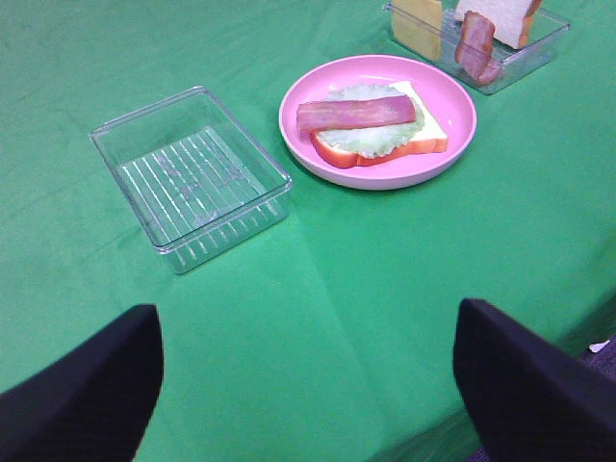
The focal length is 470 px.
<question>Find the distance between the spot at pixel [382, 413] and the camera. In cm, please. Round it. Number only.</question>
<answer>34</answer>
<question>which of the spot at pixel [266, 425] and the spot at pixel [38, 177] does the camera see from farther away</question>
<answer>spot at pixel [38, 177]</answer>
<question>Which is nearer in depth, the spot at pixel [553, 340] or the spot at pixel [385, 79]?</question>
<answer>spot at pixel [553, 340]</answer>
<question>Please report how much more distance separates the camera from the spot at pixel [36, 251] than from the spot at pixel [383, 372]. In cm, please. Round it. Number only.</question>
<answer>9</answer>
